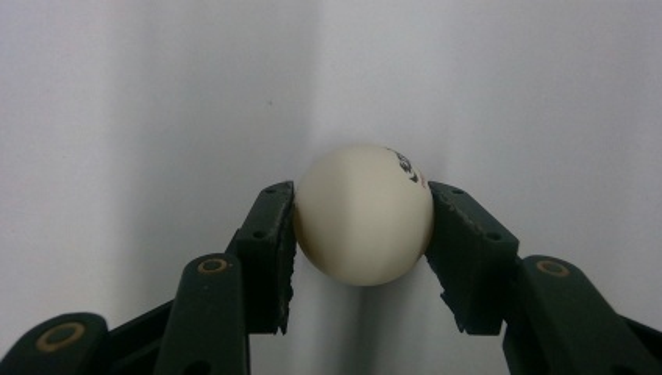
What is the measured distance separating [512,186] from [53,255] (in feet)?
0.576

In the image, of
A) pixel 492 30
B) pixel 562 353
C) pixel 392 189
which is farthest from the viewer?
pixel 492 30

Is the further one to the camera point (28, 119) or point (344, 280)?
point (28, 119)

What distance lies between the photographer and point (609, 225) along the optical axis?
11.6 cm

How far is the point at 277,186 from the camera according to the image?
0.098 m

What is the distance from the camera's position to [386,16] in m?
0.114

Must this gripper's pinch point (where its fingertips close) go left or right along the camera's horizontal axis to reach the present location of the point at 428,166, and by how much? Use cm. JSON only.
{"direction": "right", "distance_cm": 2.4}

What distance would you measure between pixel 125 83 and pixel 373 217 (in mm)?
108

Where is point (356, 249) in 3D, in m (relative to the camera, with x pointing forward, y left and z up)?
(0.075, -0.006, -0.014)

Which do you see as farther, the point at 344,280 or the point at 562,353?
the point at 344,280

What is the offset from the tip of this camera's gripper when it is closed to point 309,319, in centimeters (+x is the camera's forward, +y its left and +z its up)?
(1.4, 1.8, -4.2)

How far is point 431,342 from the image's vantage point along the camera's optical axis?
0.125 metres

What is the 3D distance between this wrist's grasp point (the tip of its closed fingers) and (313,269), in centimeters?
3.0

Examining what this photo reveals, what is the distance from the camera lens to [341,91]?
0.386ft

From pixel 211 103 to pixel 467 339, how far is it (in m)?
0.127

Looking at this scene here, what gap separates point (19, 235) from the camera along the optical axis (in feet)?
0.437

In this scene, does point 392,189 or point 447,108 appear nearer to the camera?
point 392,189

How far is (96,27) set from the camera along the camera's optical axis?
0.401 ft

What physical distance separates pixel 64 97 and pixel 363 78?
0.111m

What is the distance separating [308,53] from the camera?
0.117m

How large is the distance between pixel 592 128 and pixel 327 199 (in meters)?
0.098

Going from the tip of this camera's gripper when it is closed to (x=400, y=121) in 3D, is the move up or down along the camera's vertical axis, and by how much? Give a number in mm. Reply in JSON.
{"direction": "up", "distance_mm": 31}

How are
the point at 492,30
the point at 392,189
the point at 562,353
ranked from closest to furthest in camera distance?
the point at 562,353 < the point at 392,189 < the point at 492,30

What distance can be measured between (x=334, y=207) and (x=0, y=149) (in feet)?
0.459

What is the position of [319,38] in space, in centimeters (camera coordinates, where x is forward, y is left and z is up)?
(11.6, 0.4, 5.1)

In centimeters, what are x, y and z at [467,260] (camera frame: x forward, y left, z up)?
(7.0, -2.8, -1.5)

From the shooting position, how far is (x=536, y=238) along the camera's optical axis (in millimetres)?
118
